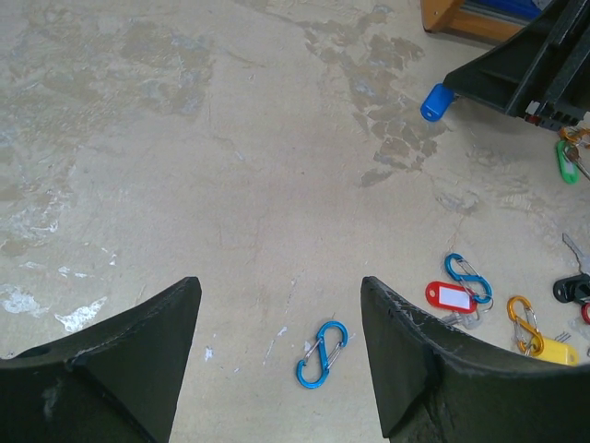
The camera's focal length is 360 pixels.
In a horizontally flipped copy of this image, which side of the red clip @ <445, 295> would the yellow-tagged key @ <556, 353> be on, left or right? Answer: left
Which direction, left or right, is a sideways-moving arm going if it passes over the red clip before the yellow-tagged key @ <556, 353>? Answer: right
